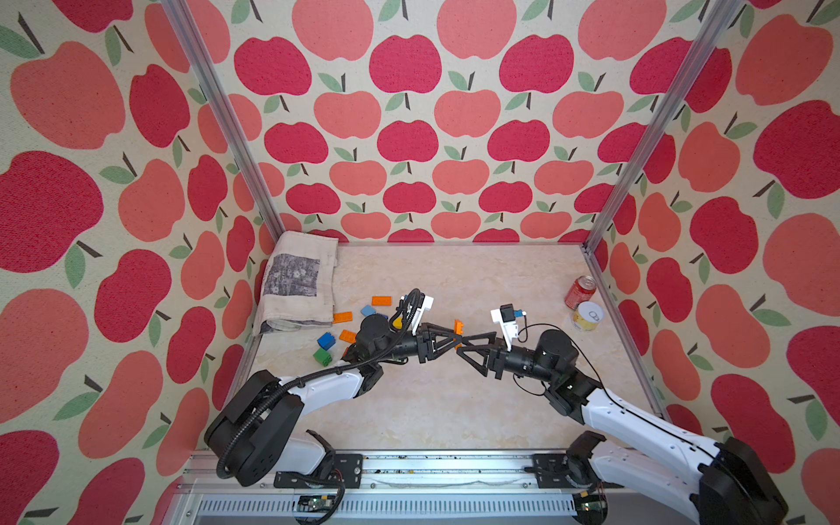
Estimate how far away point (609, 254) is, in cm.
115.5
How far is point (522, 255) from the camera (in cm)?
121.2
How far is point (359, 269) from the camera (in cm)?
117.0
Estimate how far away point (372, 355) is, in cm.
65.1
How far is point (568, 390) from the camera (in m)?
0.604
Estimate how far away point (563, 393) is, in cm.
60.0
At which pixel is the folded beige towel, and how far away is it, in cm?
(296, 292), 101.9 cm
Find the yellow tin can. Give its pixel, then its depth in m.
(587, 315), 0.961 m
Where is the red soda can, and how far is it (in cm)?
(581, 290), 96.8 cm
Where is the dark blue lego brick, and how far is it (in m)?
(326, 341), 0.952 m
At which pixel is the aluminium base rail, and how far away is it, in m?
(396, 487), 0.729 m
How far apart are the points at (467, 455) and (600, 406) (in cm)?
37.6
